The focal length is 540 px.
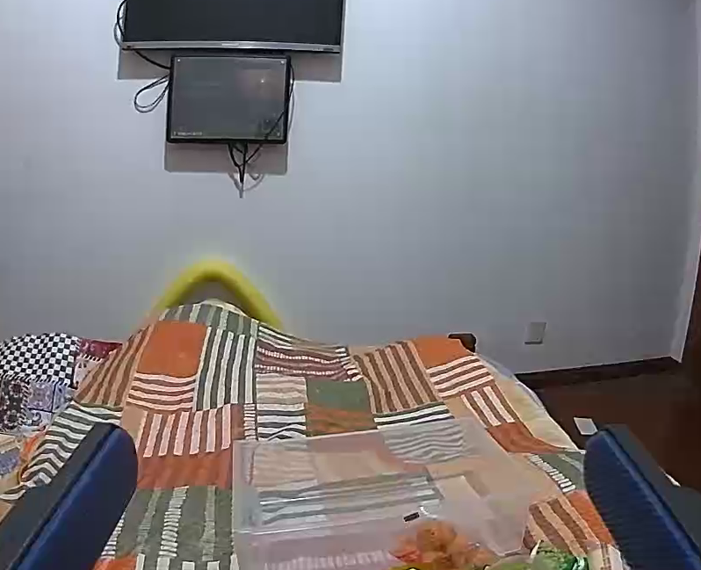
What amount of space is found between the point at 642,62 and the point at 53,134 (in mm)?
2337

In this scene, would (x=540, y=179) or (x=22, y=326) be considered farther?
(x=540, y=179)

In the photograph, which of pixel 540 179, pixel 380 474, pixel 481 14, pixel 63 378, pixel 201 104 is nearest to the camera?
pixel 380 474

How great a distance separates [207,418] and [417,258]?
1276 mm

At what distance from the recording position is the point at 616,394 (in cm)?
212.0

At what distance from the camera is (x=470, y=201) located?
6.358 feet

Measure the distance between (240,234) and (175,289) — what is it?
291 millimetres

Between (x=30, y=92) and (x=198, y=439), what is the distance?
4.787 feet

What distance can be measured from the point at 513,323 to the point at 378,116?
3.199 feet

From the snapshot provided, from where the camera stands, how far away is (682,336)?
7.417ft

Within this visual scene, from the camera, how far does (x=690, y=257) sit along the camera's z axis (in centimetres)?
219.9

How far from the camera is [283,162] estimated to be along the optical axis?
1775 millimetres

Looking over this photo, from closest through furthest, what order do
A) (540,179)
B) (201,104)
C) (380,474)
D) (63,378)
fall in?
1. (380,474)
2. (63,378)
3. (201,104)
4. (540,179)

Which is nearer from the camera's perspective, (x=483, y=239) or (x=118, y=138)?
(x=118, y=138)

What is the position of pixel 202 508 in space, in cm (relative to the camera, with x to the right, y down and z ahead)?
(-15.5, 23.3, 51.7)

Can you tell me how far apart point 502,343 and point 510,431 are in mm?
1384

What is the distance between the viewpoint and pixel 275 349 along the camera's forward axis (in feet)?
3.629

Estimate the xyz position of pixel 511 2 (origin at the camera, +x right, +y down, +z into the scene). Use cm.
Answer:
(60.6, -107.0, 178.3)

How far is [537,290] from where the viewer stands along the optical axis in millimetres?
2091

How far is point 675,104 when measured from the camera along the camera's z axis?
2.015 meters

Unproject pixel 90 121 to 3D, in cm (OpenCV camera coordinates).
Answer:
(-87.6, -54.2, 160.5)

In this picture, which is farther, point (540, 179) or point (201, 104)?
point (540, 179)

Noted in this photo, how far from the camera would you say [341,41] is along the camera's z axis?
165.1cm
